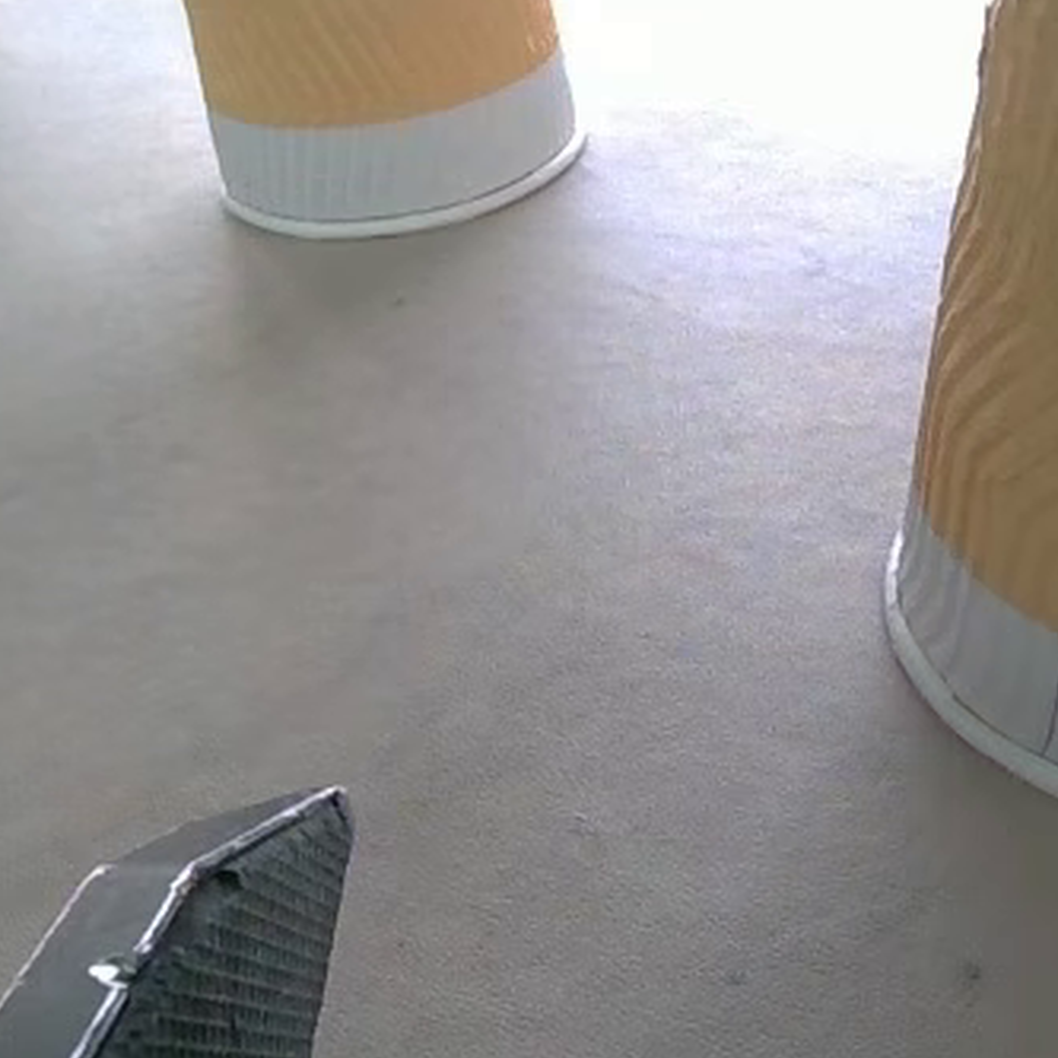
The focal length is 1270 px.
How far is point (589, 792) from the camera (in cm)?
13.5
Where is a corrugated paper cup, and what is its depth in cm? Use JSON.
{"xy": [379, 55], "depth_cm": 21.7}
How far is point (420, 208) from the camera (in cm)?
23.0
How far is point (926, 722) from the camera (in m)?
0.14
